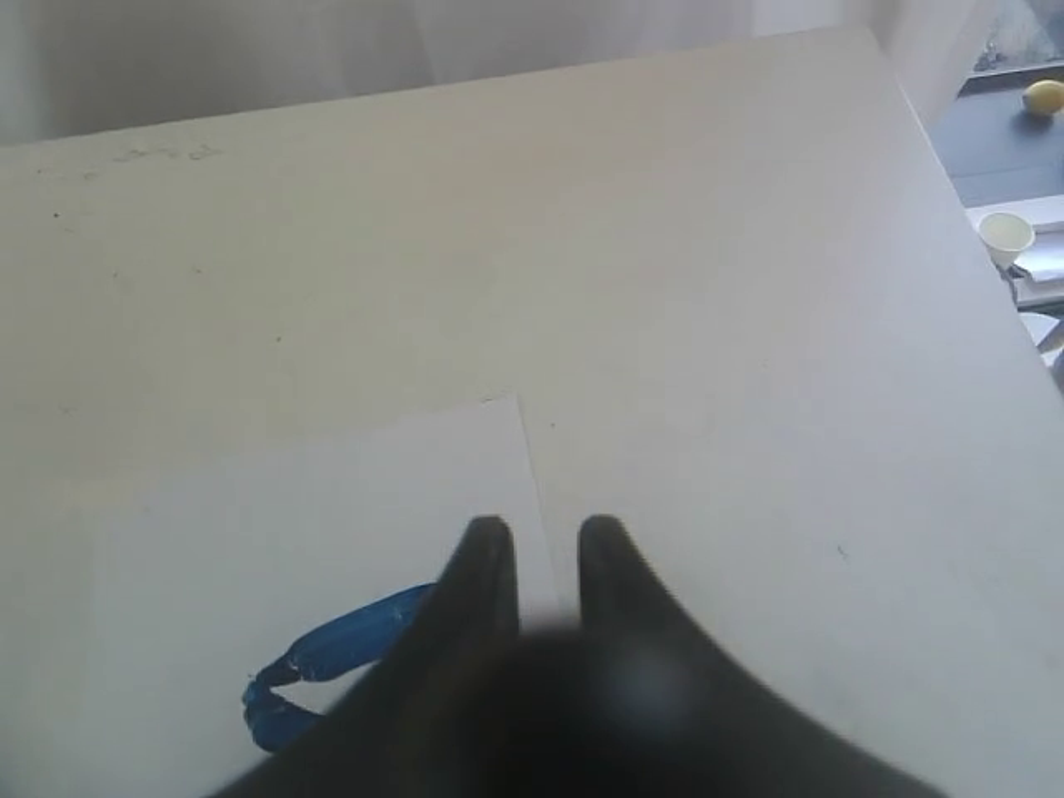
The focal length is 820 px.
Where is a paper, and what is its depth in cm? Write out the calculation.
Pixel: (268, 544)
Edge pixels: (88, 691), (528, 460)
Size in the image = √((528 - 88)² + (691 - 460)²) = 497 px
Physical size ≈ 21.6 cm
Depth = focal length · physical size / size in the image = 820 · 21.6 / 497 = 35.6 cm
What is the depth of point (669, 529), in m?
0.371
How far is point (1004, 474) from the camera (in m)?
0.369
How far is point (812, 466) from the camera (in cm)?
38.0
